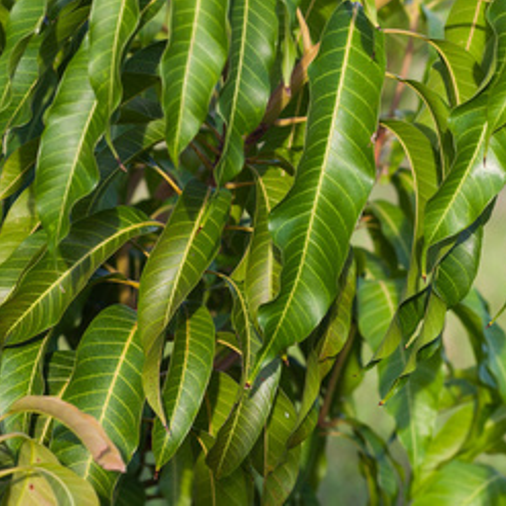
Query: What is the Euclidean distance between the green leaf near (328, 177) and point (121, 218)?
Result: About 0.19 meters
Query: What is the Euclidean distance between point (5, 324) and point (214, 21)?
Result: About 0.27 meters
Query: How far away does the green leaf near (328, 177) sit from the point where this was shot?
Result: About 0.94 meters
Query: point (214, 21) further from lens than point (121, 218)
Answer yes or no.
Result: No
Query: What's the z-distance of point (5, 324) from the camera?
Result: About 1.01 meters
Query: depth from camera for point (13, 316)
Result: About 1.01 meters
